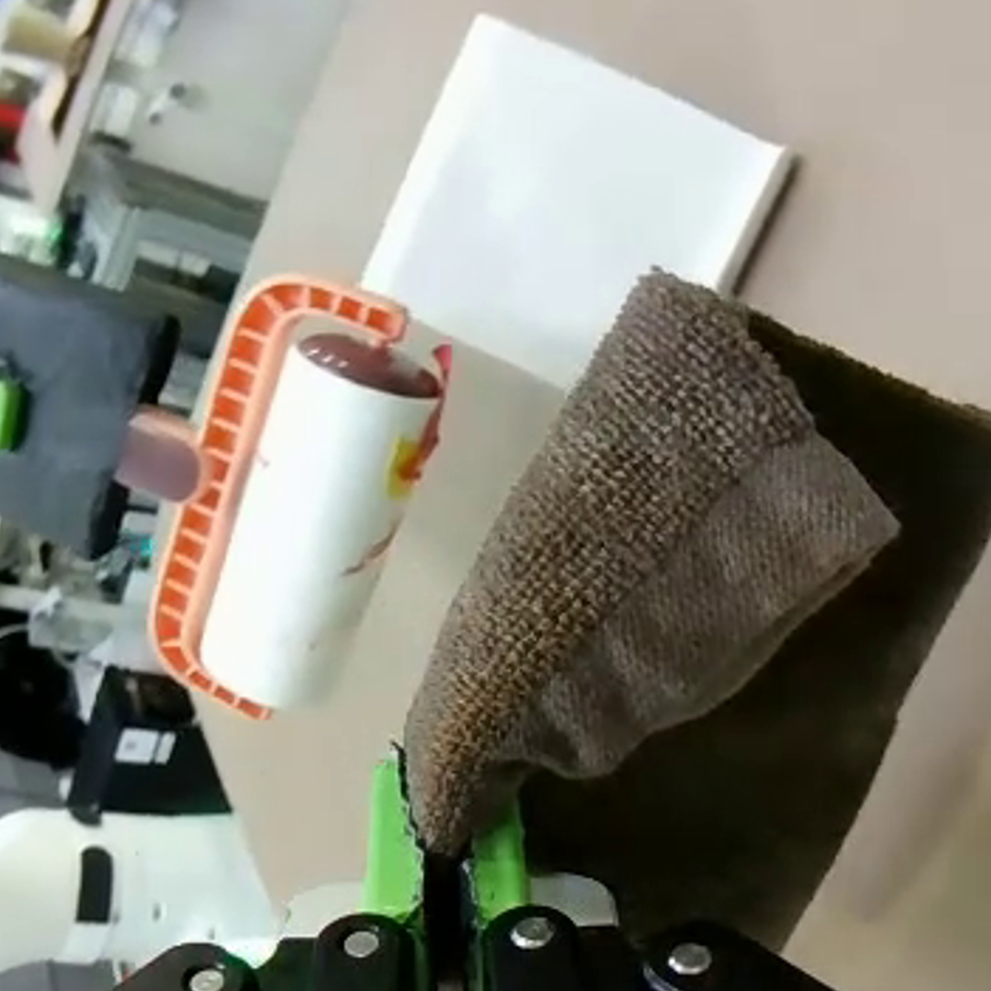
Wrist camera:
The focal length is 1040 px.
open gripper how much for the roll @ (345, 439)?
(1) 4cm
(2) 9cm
1
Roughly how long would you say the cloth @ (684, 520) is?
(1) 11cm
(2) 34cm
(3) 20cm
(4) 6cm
4
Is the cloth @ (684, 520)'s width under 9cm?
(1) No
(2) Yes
2
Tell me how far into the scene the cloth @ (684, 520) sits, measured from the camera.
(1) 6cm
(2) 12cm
2
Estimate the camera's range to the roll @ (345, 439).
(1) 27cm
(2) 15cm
1
